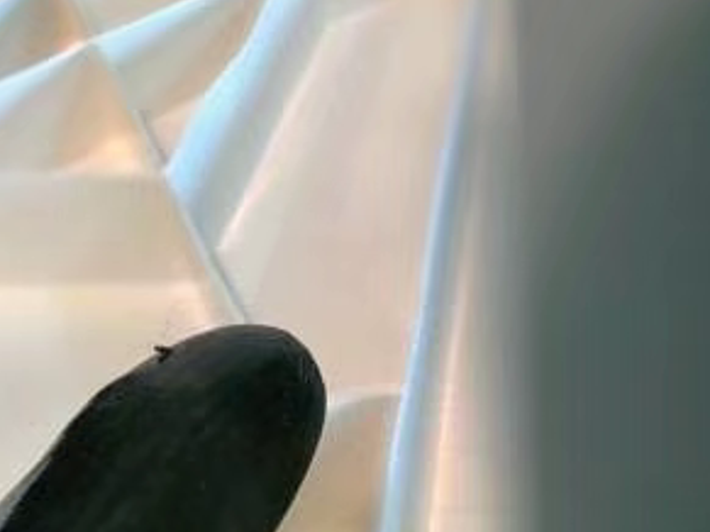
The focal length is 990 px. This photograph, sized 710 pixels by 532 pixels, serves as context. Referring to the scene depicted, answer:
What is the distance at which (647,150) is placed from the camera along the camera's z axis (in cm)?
9.0

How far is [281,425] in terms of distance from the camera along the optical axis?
0.086 metres

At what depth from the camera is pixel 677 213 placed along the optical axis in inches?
3.13

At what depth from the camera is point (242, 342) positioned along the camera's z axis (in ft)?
0.308

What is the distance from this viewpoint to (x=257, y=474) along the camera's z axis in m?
0.083

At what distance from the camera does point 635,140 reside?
0.099 metres
